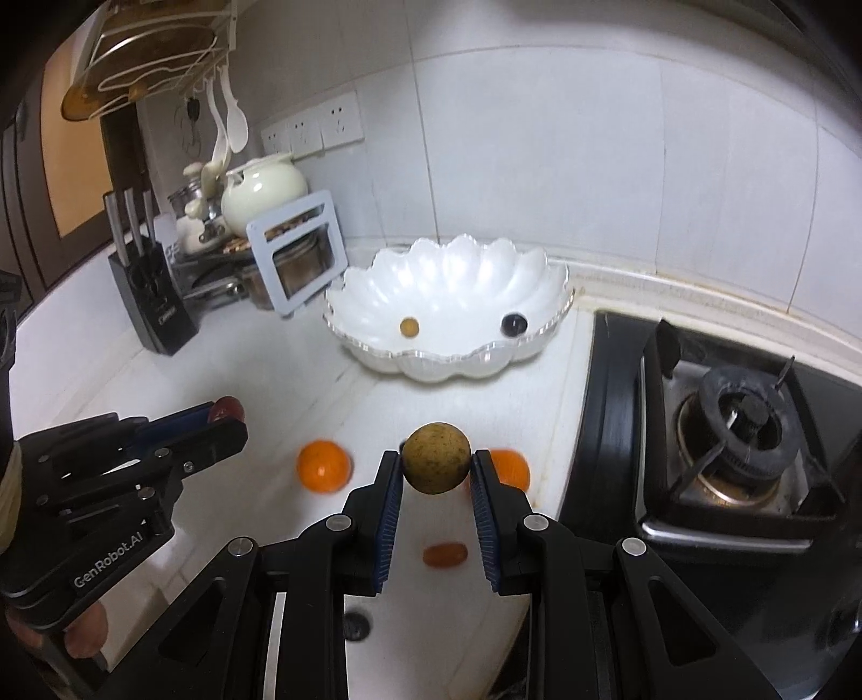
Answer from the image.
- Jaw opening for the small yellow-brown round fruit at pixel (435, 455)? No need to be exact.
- Close to 1 inch.
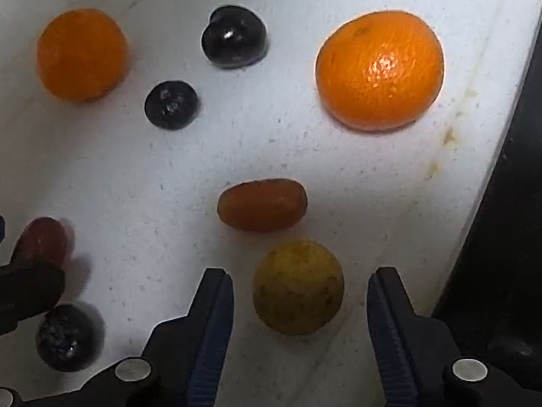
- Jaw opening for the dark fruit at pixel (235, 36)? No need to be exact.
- Close to 1 inch.
